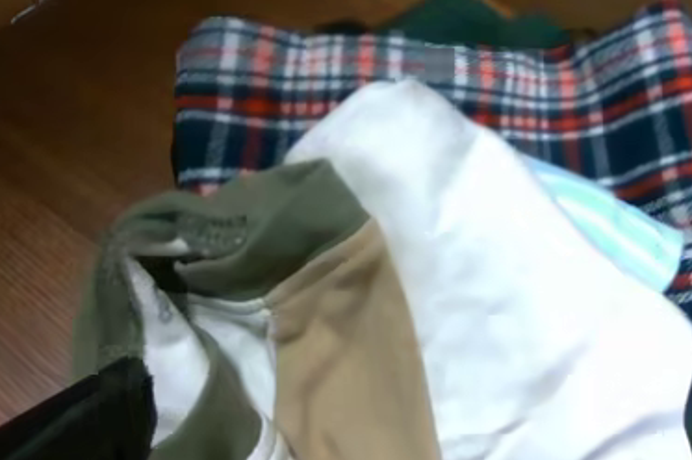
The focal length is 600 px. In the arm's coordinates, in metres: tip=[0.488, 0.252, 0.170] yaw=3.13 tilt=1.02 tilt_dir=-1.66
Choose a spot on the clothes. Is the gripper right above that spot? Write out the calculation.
Clothes: at (444, 312)
Going straight down, the gripper lands at: (392, 438)
Error right in the image ~ 0.011 m
Error up in the image ~ 0.028 m
Image right, in the arm's axes = (cos(yaw), sin(yaw)) = (cos(3.13), sin(3.13)) = (-1.000, 0.012)
Image up, in the arm's axes = (-sin(yaw), cos(yaw)) = (-0.012, -1.000)
Move = error right * image right + error up * image up = 0.011 * (-1.000, 0.012) + 0.028 * (-0.012, -1.000) = (-0.011, -0.028) m
New position = tip + move = (0.488, 0.252) + (-0.011, -0.028) = (0.477, 0.224) m
Length of the move = sqrt((-0.011)**2 + (-0.028)**2) = 0.030 m
Lined up (within 0.02 m)? 0.030 >= 0.02, so no
